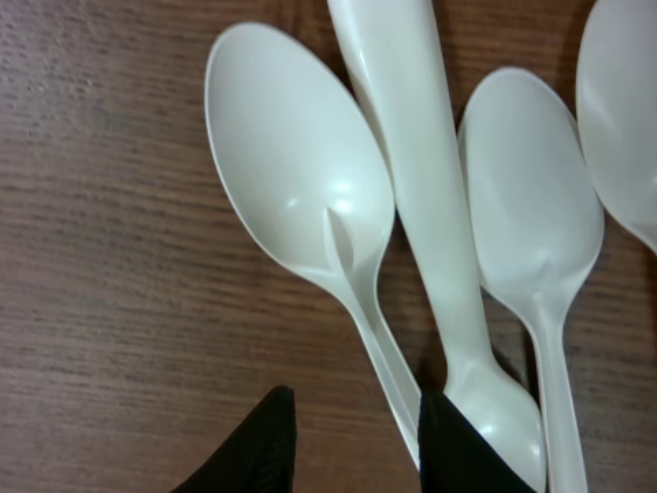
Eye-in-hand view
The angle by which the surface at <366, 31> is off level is 11°.
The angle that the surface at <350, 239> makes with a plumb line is 83°.
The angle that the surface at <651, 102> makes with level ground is 4°.
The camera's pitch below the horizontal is 73°.
